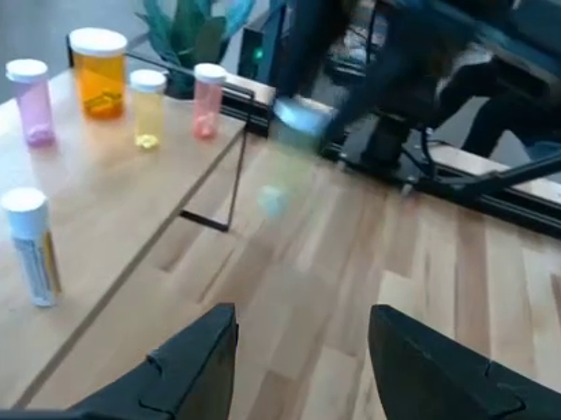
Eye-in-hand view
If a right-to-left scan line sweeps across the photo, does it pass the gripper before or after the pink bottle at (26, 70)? before
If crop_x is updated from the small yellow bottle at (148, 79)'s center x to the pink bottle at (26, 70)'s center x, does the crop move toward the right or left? left
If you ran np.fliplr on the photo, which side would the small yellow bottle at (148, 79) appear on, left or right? right
